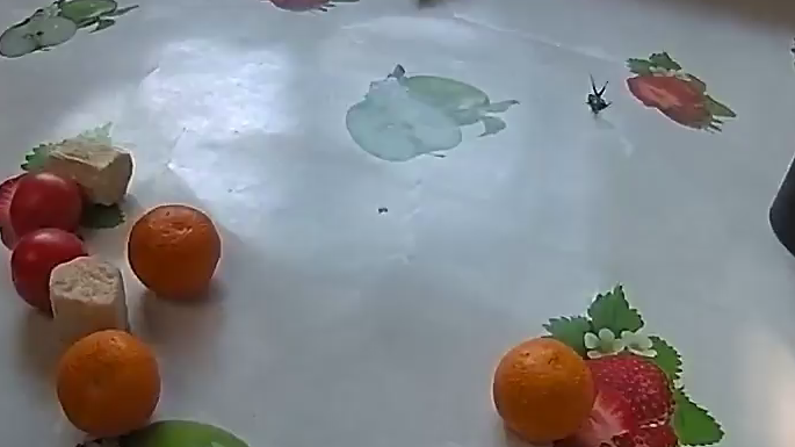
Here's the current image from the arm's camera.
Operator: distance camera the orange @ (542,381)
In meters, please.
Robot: 0.231 m
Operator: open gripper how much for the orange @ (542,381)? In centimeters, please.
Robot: 3.4 cm
